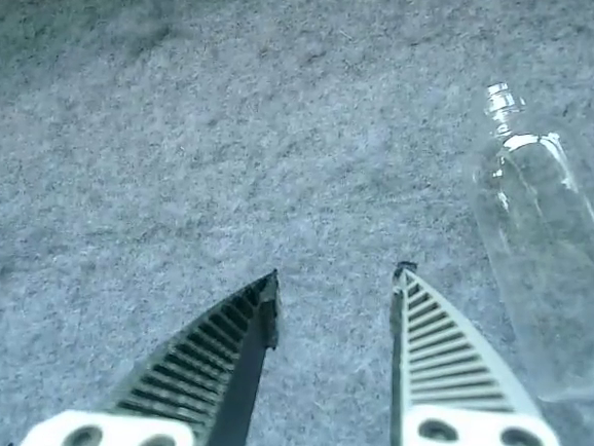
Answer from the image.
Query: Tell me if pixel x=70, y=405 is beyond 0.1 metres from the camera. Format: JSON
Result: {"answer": true}
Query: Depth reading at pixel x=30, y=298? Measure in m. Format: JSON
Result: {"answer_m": 0.208}
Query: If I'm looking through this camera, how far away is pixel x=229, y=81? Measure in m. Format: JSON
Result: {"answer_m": 0.230}
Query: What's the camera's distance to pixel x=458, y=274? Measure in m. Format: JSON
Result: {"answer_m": 0.178}
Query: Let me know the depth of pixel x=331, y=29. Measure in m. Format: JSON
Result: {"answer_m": 0.230}
